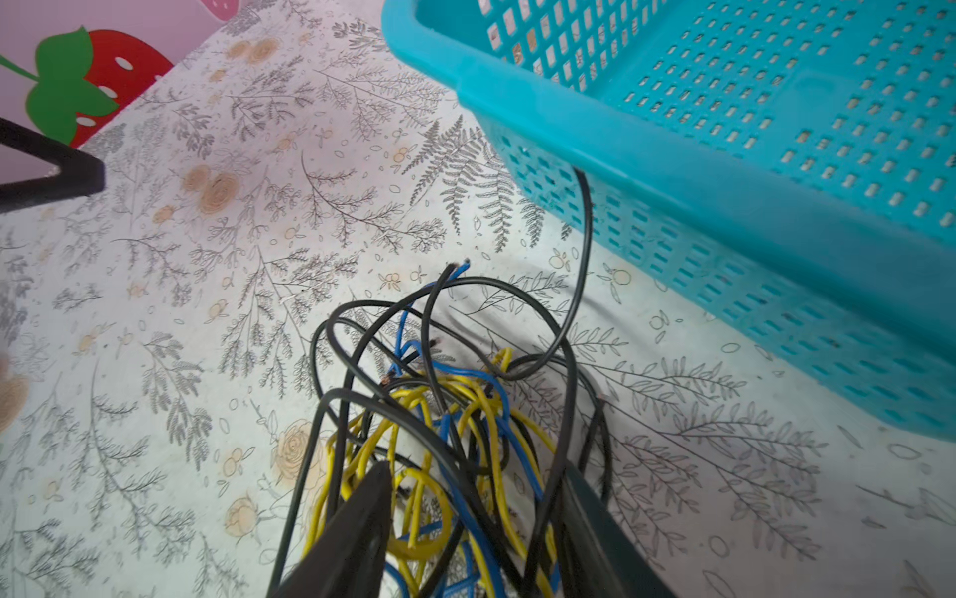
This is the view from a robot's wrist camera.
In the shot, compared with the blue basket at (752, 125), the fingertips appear lower.
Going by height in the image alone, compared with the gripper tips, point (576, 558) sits lower.
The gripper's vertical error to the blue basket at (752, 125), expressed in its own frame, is 81 millimetres up.
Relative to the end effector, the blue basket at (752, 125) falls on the right.
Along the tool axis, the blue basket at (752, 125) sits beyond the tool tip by 138 millimetres.
